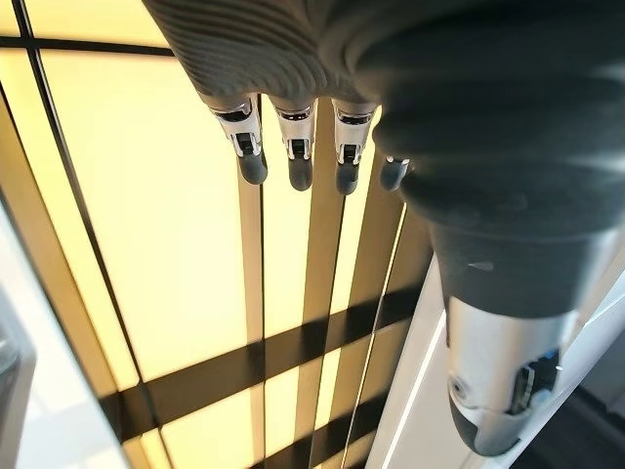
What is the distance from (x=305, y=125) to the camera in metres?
0.124

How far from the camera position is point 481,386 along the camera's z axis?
0.212ft

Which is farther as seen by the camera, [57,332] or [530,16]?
[57,332]

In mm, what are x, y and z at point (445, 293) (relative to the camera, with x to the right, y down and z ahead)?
(25, 8, 62)

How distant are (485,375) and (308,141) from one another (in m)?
0.115

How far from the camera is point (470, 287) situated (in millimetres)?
55

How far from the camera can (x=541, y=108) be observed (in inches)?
1.46

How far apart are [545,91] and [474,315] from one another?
38 mm

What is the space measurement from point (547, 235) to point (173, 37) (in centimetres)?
7.5

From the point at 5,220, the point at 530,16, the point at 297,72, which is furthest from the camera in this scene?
the point at 5,220

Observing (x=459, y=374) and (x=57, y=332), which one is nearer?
(x=459, y=374)

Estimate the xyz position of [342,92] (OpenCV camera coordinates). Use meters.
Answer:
(0.005, -0.037, 0.071)

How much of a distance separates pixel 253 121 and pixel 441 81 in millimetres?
90

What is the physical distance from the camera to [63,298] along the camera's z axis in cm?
32.8

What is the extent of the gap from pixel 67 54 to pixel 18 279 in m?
0.196

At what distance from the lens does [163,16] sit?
0.065 meters

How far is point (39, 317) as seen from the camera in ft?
0.939

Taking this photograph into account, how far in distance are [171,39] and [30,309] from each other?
0.328m

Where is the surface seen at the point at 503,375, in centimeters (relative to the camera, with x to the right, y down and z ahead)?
(3.6, 2.4, 6.1)

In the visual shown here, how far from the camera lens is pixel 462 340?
6.3 cm

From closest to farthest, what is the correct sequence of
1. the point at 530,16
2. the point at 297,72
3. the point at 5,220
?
the point at 530,16, the point at 297,72, the point at 5,220

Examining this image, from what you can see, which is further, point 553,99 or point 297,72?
point 297,72

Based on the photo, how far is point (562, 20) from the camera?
0.032 meters
